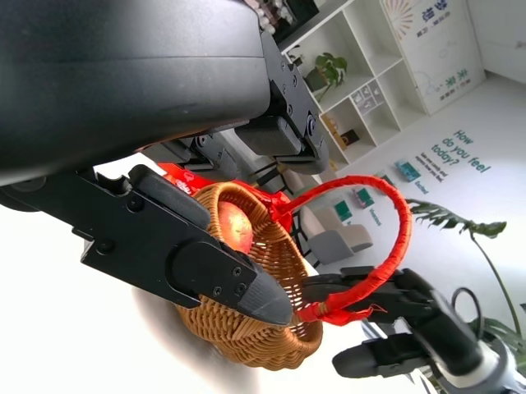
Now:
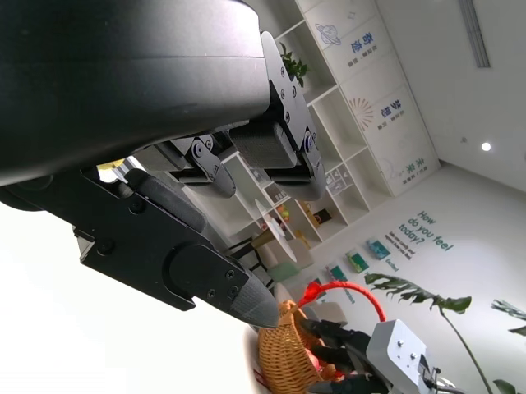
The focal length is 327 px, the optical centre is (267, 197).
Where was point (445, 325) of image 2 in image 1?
[474, 248]
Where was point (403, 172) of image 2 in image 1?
[441, 87]
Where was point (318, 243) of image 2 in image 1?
[345, 165]
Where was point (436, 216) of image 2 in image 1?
[474, 135]
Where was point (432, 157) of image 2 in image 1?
[477, 67]
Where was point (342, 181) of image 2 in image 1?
[372, 99]
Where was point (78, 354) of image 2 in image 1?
[98, 345]
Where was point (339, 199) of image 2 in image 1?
[369, 118]
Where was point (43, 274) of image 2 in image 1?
[47, 256]
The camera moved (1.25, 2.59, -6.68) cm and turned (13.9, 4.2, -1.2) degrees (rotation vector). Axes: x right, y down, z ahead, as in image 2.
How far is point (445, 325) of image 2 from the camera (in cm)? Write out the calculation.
Match in image 1: (474, 248)
Lens distortion: small
With the camera's turn undone = (474, 248) rotated by (-13.9, -4.2, 1.2) degrees = (453, 334)
Shift in y = 334 - 325 = 9 px, too small to triangulate
Estimated depth ≈ 261.5 cm
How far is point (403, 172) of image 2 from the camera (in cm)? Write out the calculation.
Match in image 1: (441, 87)
Lens distortion: small
With the camera's turn undone = (441, 87) rotated by (-13.9, -4.2, 1.2) degrees = (405, 175)
Shift in y = 175 - 172 = 3 px, too small to triangulate
Estimated depth ≈ 405.6 cm
